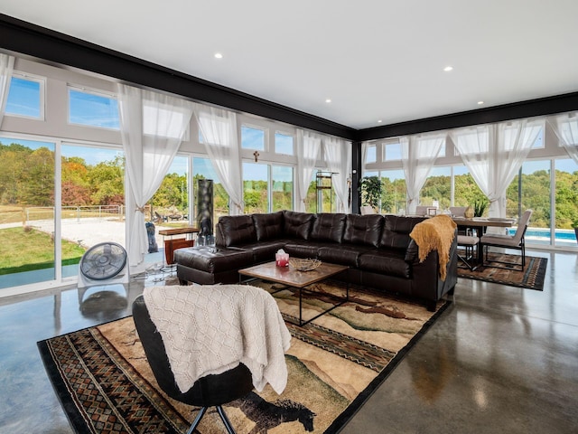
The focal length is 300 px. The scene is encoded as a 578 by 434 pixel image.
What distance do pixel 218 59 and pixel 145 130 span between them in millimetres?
1692

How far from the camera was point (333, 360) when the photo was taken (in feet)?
7.39

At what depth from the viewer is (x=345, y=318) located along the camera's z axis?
9.86 ft

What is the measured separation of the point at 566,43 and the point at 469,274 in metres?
3.28

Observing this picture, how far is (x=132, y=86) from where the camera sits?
172 inches

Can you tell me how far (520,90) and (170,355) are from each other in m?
6.91

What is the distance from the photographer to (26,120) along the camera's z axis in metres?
3.82

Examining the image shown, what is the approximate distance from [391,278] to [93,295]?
3.75 meters

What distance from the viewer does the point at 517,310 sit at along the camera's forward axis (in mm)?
3176

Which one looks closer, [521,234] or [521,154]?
[521,234]

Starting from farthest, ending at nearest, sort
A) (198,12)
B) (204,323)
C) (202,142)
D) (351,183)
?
(351,183) → (202,142) → (198,12) → (204,323)

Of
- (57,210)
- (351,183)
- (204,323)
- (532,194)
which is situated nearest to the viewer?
(204,323)

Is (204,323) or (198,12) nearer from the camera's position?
(204,323)

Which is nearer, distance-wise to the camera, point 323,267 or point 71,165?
point 323,267

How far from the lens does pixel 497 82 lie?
16.4 ft

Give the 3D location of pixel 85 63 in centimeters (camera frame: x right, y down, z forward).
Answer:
(-253, -190, 367)

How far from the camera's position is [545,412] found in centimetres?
170

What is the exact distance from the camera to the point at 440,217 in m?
3.72

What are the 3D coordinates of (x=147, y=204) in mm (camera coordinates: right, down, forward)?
(-2407, -208, 5027)

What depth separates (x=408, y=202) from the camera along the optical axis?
329 inches

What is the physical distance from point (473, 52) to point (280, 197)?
4792 millimetres

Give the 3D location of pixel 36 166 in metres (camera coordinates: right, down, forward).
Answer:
(-3.40, -0.68, 3.98)

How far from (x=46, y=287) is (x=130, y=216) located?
1.42m
